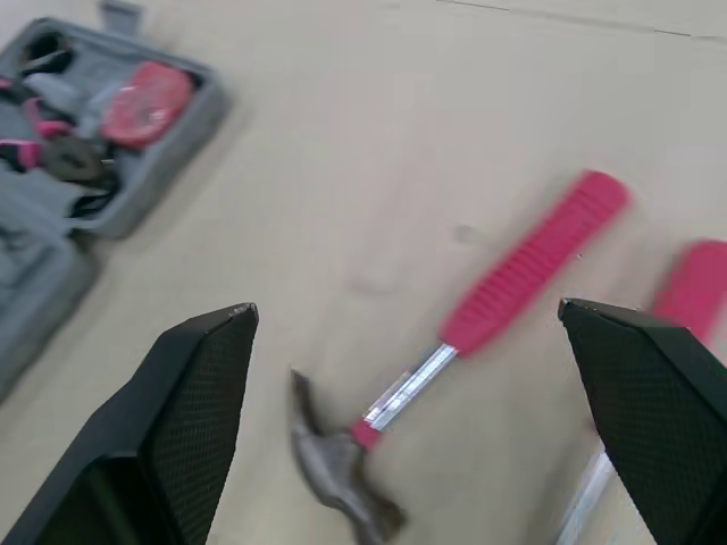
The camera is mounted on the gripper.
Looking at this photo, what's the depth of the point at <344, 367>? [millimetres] about 190 mm
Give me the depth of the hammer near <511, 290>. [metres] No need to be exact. about 0.18 m
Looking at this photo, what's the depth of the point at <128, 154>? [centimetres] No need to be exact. about 26 cm
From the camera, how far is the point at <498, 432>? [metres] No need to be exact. about 0.16 m
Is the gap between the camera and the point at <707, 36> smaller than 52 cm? yep
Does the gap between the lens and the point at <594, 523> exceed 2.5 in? yep
